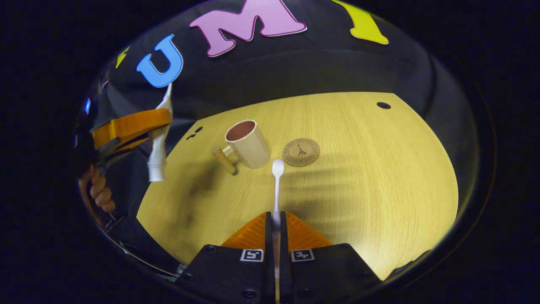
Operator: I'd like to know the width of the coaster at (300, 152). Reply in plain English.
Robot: About 8.9 cm, judging by the image.
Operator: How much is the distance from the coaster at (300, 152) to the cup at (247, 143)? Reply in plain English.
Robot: About 12.6 cm.
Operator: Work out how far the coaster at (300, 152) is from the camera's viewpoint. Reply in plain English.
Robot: Estimated at 31.1 cm.
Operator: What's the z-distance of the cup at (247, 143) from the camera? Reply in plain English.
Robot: That's 26.5 cm.
